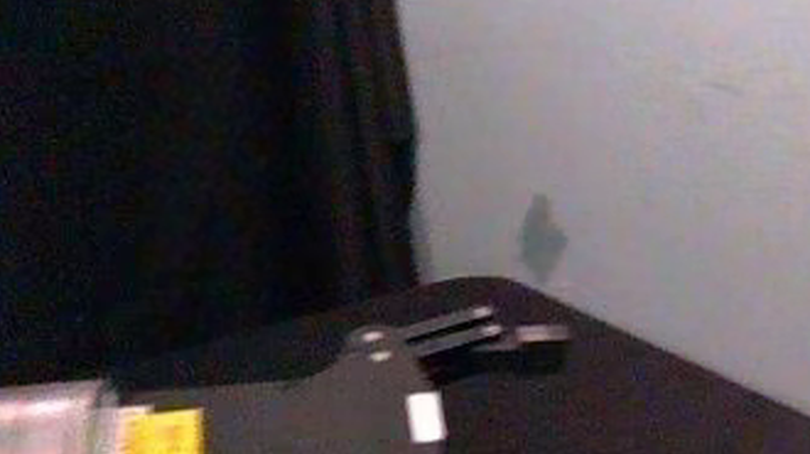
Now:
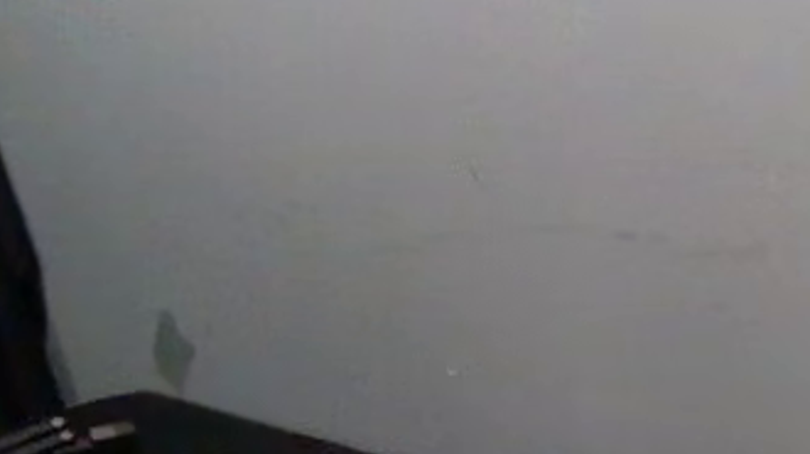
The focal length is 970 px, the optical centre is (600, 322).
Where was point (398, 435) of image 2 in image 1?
[793, 377]
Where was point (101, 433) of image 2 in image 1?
[532, 333]
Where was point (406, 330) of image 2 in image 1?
out of view
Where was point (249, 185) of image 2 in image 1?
[665, 63]
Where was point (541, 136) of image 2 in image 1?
out of view
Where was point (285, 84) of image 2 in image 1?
out of view
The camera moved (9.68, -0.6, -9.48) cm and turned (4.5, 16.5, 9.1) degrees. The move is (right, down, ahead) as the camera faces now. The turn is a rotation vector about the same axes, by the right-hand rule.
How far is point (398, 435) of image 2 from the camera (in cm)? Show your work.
Match in image 1: (793, 377)
Lens distortion: small
With the camera's turn undone = (793, 377) rotated by (-4.5, -16.5, -9.1) degrees = (525, 444)
Parallax in x = 525 - 398 = 127 px
Pixels from centre = 525 - 600 = -75 px
Depth = (focal length × move right - pixels from centre × move ahead) / parallax = (970 × 9.68 - (-75) × (-9.48)) / 127 = (9389.6 - 711) / 127 = 8678.6 / 127 = 68.3 cm
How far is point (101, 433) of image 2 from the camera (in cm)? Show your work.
Match in image 1: (532, 333)
Lens distortion: small
With the camera's turn undone = (532, 333) rotated by (-4.5, -16.5, -9.1) degrees = (246, 448)
Parallax in x = 246 - 101 = 145 px
Pixels from centre = 246 - 600 = -354 px
Depth = (focal length × move right - pixels from centre × move ahead) / parallax = (970 × 9.68 - (-354) × (-9.48)) / 145 = (9389.6 - 3355.92) / 145 = 6033.68 / 145 = 41.6 cm
